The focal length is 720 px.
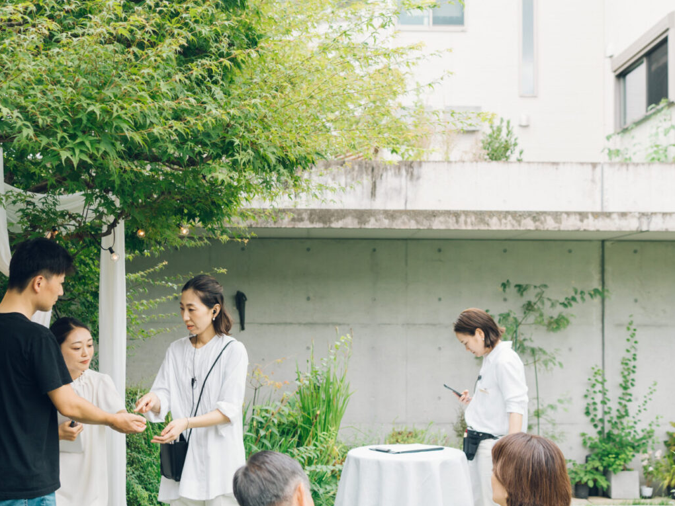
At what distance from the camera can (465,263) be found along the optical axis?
295 inches

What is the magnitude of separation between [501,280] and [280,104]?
13.8 feet

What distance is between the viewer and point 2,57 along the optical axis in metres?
2.77

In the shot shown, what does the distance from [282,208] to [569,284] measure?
3.10 m

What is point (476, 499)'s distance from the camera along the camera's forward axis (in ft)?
14.6

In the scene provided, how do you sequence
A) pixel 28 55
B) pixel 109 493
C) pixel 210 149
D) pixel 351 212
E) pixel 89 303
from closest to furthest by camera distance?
pixel 28 55 → pixel 210 149 → pixel 109 493 → pixel 89 303 → pixel 351 212

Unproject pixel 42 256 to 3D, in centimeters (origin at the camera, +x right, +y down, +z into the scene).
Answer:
(-116, 2, 284)

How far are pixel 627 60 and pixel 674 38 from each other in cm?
161

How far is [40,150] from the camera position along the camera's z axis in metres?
2.96

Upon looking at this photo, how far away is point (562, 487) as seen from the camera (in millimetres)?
2196

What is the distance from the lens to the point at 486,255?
7496 mm

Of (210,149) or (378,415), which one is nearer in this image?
(210,149)

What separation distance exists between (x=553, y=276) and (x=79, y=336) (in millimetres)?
5337

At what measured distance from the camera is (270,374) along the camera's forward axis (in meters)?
7.19

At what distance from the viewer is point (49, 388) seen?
270 cm

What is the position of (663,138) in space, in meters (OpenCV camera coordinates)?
(4.59, -1.61, 10.30)

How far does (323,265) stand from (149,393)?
13.5ft

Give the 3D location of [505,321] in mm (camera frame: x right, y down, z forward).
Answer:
(1714, 702, 7387)

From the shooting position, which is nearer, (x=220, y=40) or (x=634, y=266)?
(x=220, y=40)

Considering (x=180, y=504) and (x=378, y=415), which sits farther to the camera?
(x=378, y=415)

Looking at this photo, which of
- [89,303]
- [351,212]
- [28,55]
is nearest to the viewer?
[28,55]

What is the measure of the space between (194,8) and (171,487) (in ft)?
7.36

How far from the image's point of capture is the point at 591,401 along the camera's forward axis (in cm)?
732
